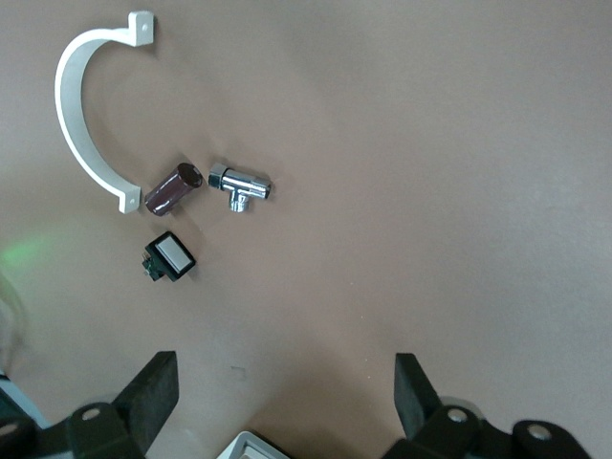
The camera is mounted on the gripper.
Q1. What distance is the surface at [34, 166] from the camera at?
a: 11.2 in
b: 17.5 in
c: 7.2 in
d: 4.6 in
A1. b

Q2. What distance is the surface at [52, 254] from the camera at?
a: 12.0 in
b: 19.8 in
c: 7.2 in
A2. b

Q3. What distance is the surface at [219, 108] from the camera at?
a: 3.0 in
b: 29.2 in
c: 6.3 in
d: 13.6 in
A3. d

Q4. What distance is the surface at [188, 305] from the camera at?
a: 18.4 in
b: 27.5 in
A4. a

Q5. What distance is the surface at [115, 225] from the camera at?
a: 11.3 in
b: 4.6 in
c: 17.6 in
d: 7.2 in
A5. c

